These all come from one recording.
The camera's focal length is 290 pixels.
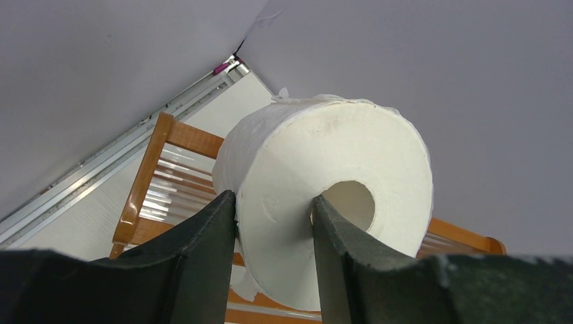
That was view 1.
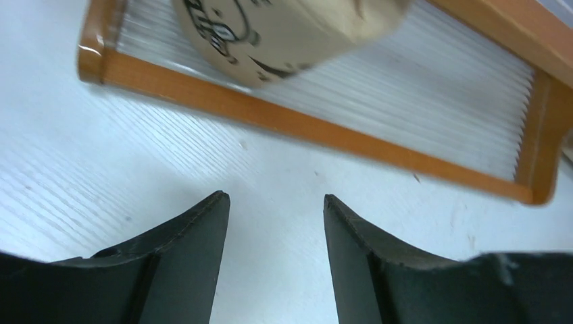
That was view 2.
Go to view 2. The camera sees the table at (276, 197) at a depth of 9.7 inches.
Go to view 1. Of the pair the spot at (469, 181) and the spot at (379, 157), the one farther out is the spot at (469, 181).
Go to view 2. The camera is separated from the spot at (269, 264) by 9.7 inches.
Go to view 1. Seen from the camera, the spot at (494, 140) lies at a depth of 17.6 inches.
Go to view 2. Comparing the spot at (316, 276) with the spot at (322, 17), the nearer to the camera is the spot at (322, 17).
